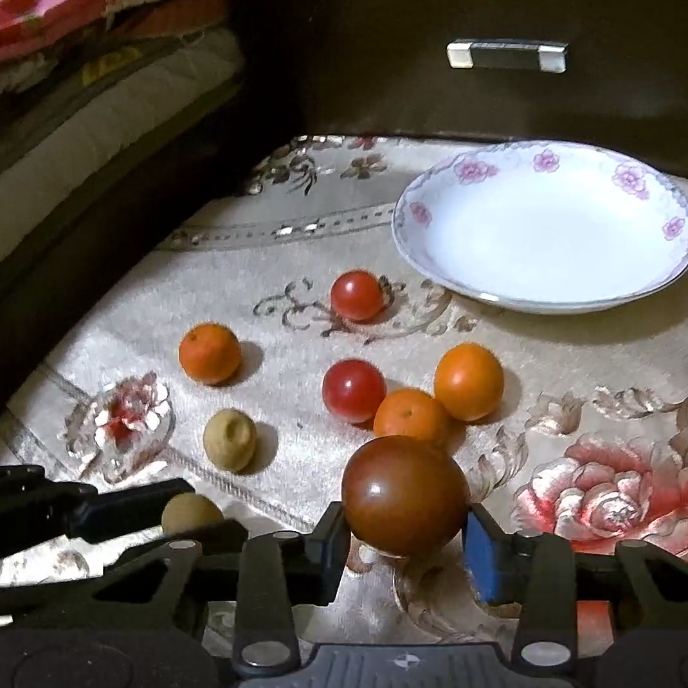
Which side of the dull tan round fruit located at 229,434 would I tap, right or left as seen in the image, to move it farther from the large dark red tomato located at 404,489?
Right.

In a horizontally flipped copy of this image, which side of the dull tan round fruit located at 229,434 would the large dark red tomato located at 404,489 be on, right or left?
Left.

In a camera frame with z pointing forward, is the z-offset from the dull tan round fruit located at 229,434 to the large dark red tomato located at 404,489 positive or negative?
Negative.

